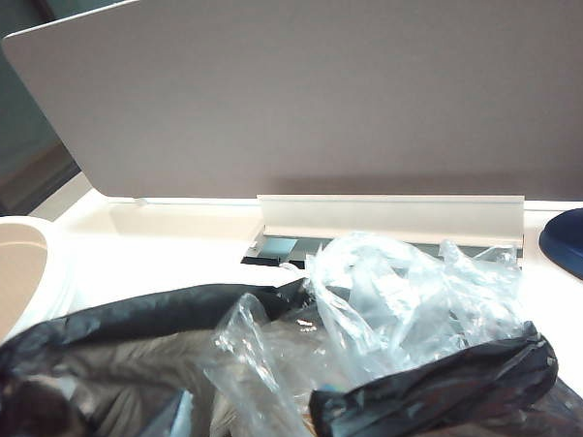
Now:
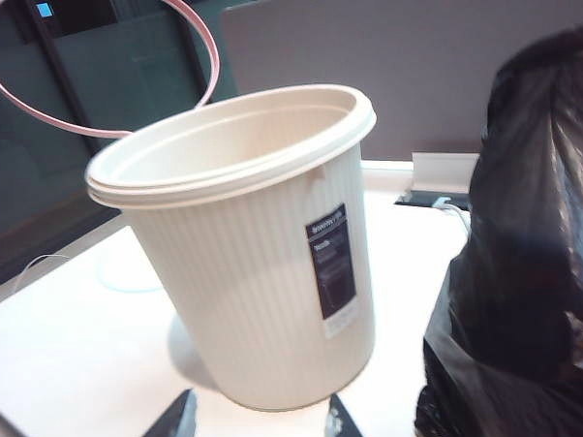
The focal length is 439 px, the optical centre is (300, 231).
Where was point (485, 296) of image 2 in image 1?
out of view
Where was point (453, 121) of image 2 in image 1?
[293, 160]
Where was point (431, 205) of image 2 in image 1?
[279, 264]
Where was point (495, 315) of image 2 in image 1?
out of view
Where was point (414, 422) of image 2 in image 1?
out of view
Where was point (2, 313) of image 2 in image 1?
out of view
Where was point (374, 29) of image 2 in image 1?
[181, 62]
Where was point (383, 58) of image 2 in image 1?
[201, 94]
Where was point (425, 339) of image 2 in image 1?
out of view
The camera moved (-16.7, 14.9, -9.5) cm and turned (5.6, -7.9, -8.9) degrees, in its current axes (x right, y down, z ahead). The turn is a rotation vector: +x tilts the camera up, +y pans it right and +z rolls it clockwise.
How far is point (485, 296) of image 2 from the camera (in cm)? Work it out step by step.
Match in image 1: out of view, so can't triangulate
Depth: about 31.1 cm
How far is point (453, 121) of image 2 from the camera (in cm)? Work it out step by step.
Match in image 1: (293, 160)
Lens distortion: small
Without the rotation = (293, 160) rotated by (-5.6, 7.9, 8.9) degrees = (361, 207)
Shift in x = 361 - 453 = -92 px
Pixels from centre = 361 - 300 = 61 px
Depth = (focal length * move right - pixels from centre * move ahead) / shift = (439 * (-16.7) - 61 * (-9.5)) / (-92) = (-7331.3 - (-579.5)) / (-92) = -6751.8 / (-92) = 73.4 cm
